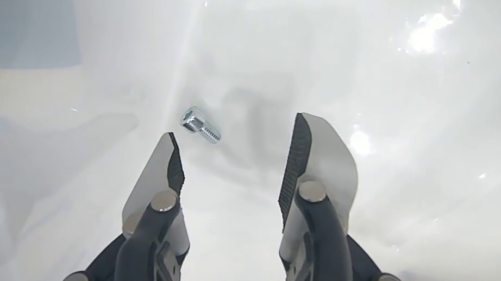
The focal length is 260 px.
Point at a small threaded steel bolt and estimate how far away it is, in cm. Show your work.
Pixel: (200, 127)
Edges: (185, 113), (220, 137)
Apparent span = √((220 - 185)² + (137 - 113)²) = 42 px
True span ≈ 2.3 cm
Distance from the camera = focal length × true span / apparent span = 260 × 2.3 / 42 = 14.2 cm
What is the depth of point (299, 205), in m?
0.081
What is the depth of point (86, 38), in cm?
12.6
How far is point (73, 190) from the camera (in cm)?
20.2
